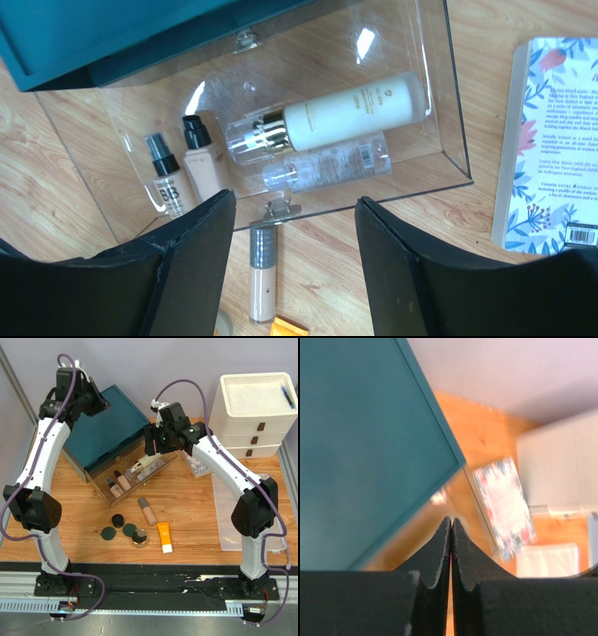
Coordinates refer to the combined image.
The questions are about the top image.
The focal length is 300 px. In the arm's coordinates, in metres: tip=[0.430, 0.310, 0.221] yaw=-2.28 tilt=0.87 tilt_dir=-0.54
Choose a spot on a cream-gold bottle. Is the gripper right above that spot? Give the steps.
Cream-gold bottle: pixel (337, 115)
Where the gripper would land: (323, 181)
Offset right in the image ≈ 0.014 m
Offset up in the image ≈ 0.056 m
Image right, in the arm's axes = (cos(yaw), sin(yaw)) = (cos(-2.28), sin(-2.28)) = (-0.651, -0.759)
Image up, in the arm's axes = (-sin(yaw), cos(yaw)) = (0.759, -0.651)
Move = offset right × image right + offset up × image up = 0.014 × (-0.651, -0.759) + 0.056 × (0.759, -0.651) = (0.033, -0.047) m
Goal = tip + move = (0.430, 0.310) + (0.033, -0.047) = (0.463, 0.263) m
Distance to move = √(0.033² + (-0.047)²) = 0.057 m
Lined up (within 0.02 m)? 0.057 ≥ 0.02, so no
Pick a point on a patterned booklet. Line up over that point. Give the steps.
Patterned booklet: pixel (544, 140)
Where the gripper would land: (323, 181)
Offset right in the image ≈ 0.197 m
Offset up in the image ≈ 0.036 m
Image right, in the arm's axes = (cos(yaw), sin(yaw)) = (cos(-2.28), sin(-2.28)) = (-0.651, -0.759)
Image up, in the arm's axes = (-sin(yaw), cos(yaw)) = (0.759, -0.651)
Move = offset right × image right + offset up × image up = 0.197 × (-0.651, -0.759) + 0.036 × (0.759, -0.651) = (-0.101, -0.173) m
Goal = tip + move = (0.430, 0.310) + (-0.101, -0.173) = (0.329, 0.137) m
Distance to move = √((-0.101)² + (-0.173)²) = 0.200 m
Lined up before moving (within 0.02 m)? 0.200 ≥ 0.02, so no
